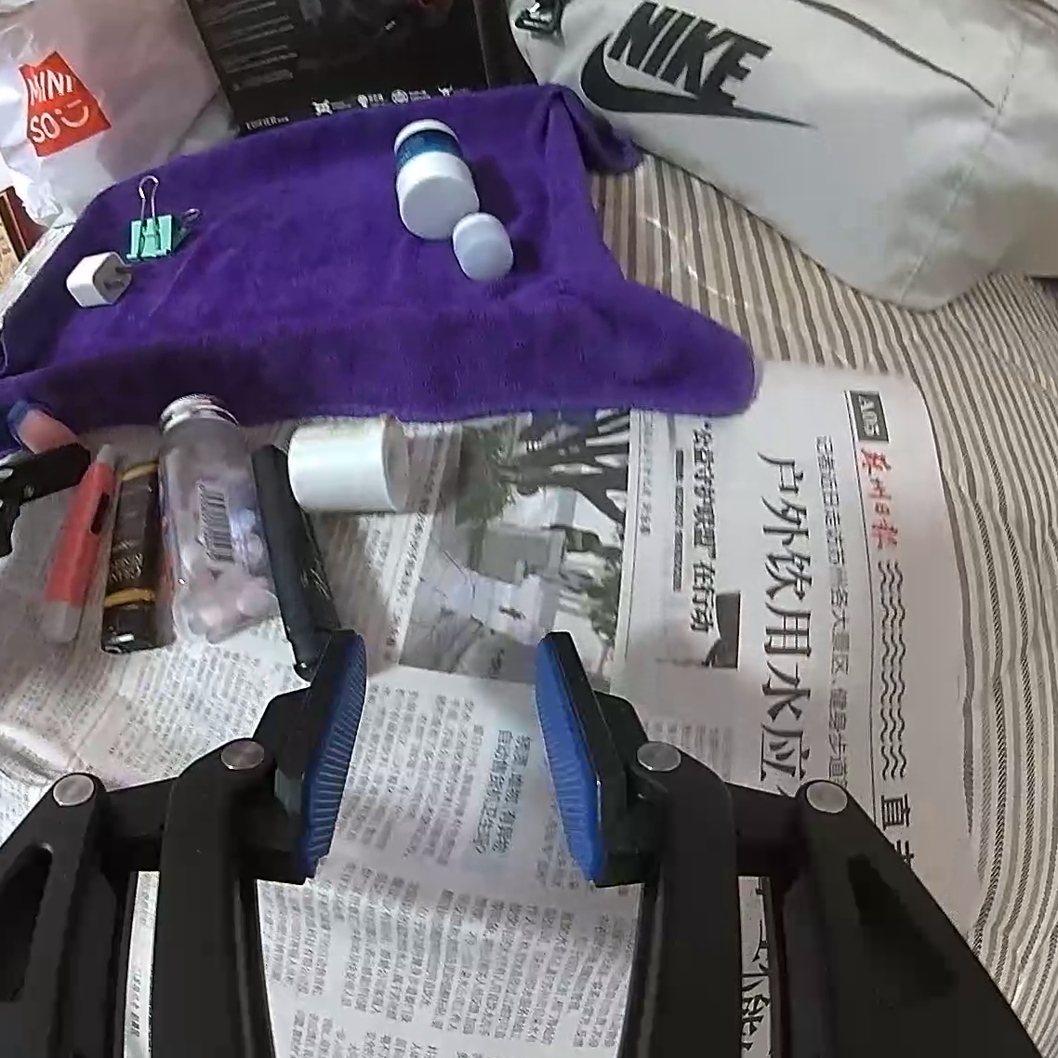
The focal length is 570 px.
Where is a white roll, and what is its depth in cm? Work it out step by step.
Location: (342, 466)
Edge pixels: (288, 469), (409, 464)
Size in the image = √((409 - 288)² + (469 - 464)²) = 121 px
Real size ≈ 3.8 cm
Depth = focal length · real size / size in the image = 570 · 3.8 / 121 = 17.9 cm
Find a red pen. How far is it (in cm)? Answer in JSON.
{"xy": [77, 549], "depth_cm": 19.2}
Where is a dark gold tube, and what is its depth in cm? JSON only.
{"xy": [133, 559], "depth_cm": 18.3}
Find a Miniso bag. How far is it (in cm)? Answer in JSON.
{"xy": [68, 103], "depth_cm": 26.9}
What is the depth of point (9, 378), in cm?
22.1
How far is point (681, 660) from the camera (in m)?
0.14
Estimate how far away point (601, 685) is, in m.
0.15
